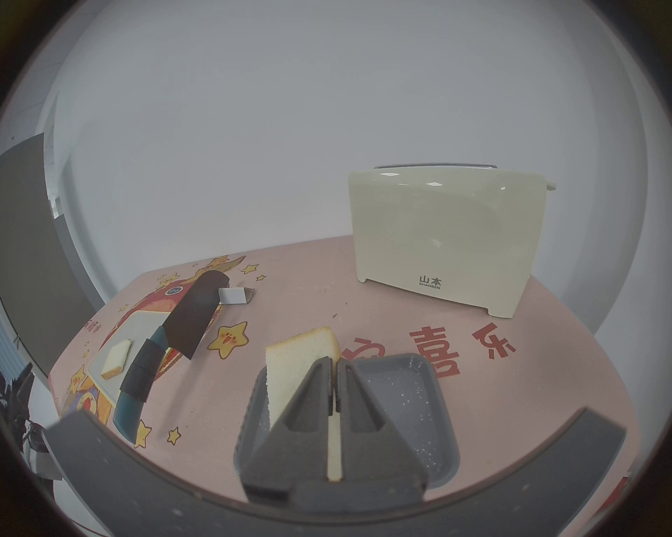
Q: Is the gap between the camera and the tray at pixel (412, 396) smaller than 29 cm?
A: Yep.
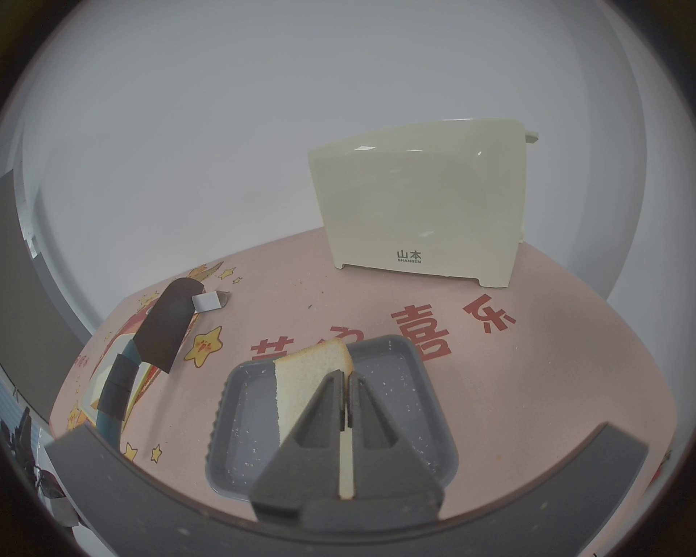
Q: Is the gap between the camera and the point at (312, 270) smaller than 66 cm?
A: Yep.
